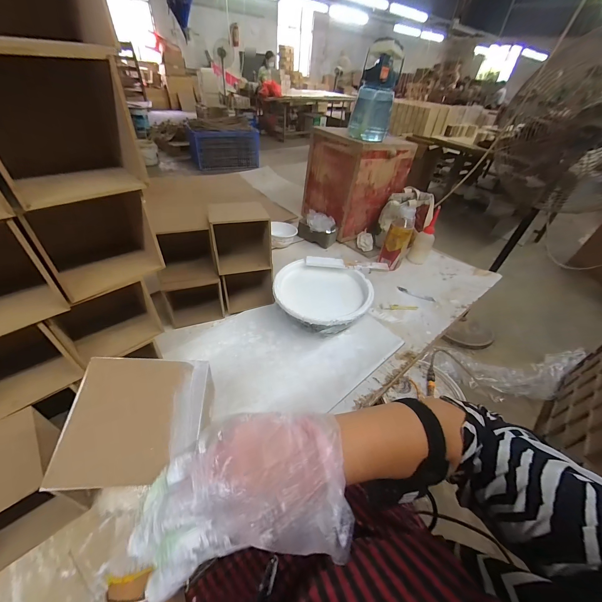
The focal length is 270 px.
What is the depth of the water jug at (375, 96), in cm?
71.8
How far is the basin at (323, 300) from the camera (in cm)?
62.0
